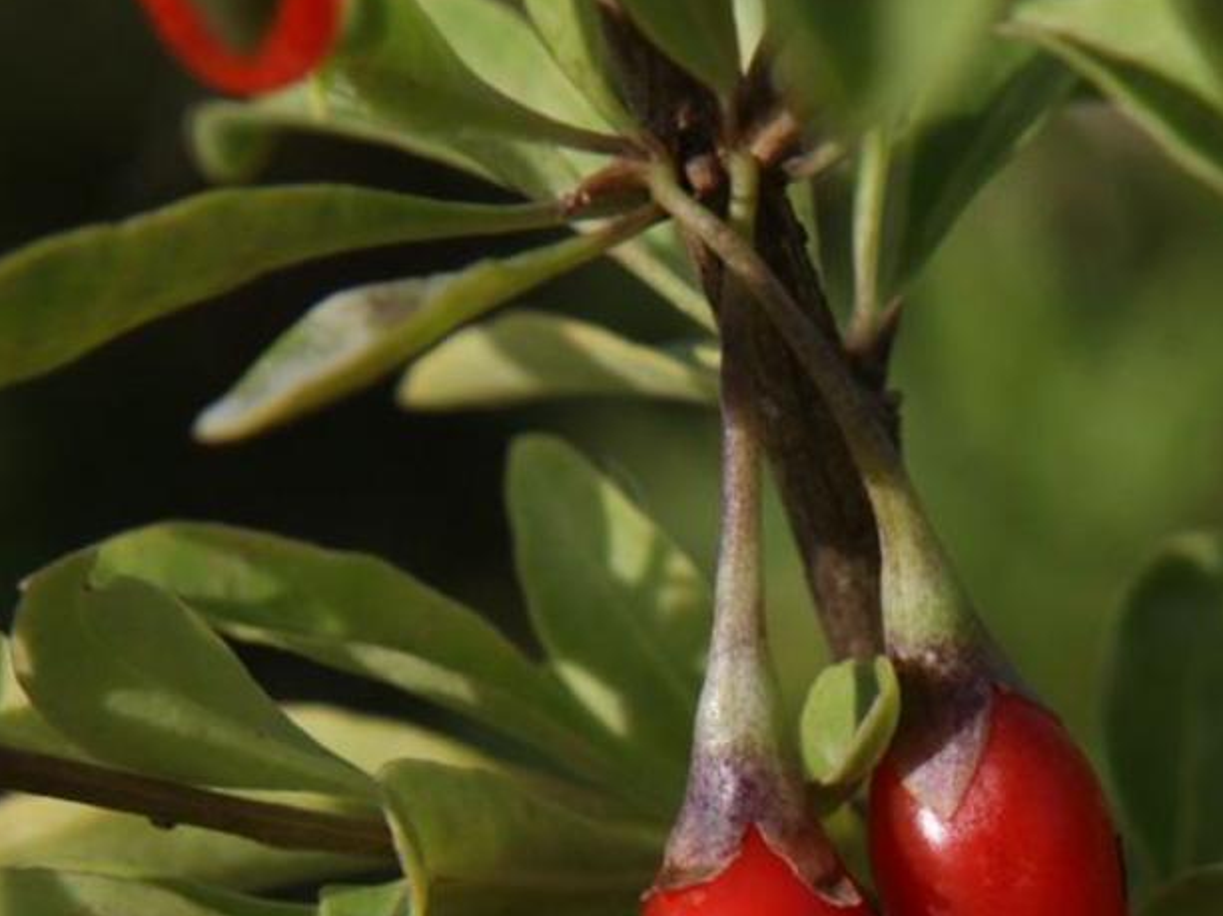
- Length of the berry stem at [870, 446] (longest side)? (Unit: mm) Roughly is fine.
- 19 mm
